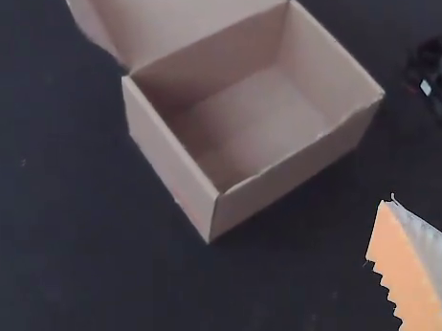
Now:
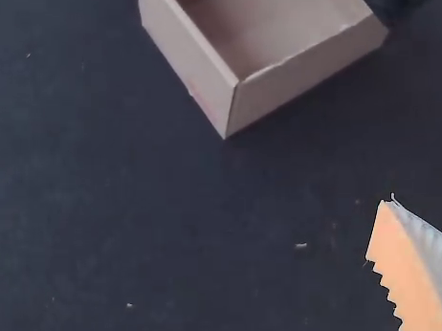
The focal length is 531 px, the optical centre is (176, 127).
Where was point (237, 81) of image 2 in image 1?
[218, 194]
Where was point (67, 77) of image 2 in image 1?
[60, 185]
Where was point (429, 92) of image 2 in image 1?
[405, 187]
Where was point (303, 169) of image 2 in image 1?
[283, 269]
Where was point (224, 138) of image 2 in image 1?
[208, 242]
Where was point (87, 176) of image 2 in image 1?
[80, 278]
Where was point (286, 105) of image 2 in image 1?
[266, 209]
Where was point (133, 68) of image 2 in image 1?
[122, 177]
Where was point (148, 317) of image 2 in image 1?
out of view
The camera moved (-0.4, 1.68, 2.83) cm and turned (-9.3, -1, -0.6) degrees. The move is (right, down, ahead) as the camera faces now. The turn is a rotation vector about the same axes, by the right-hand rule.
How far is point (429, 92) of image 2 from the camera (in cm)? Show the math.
Same point in image 1: (405, 187)
Lens distortion: too large to triangulate
Depth ≈ 43.0 cm
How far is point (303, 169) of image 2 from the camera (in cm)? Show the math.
Same point in image 1: (283, 269)
Lens distortion: too large to triangulate
Depth ≈ 40.1 cm
